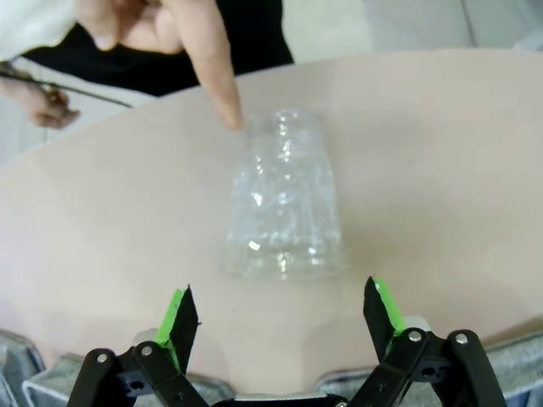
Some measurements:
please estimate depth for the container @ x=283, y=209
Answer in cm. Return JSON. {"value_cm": 25.6}
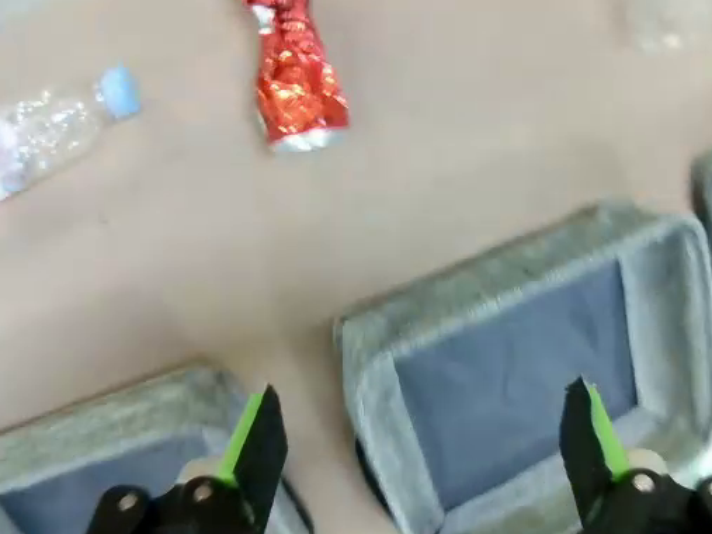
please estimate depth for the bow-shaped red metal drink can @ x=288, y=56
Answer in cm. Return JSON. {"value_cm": 28.5}
